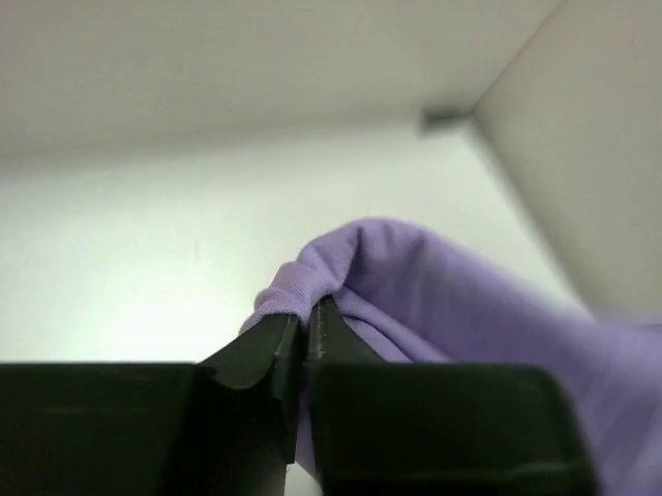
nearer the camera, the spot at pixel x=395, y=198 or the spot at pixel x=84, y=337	The spot at pixel x=84, y=337
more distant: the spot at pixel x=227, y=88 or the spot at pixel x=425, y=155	The spot at pixel x=425, y=155
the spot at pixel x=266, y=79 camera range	0.544m
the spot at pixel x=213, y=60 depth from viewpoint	0.484m
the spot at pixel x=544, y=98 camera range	0.742m
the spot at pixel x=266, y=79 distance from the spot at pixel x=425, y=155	0.343m
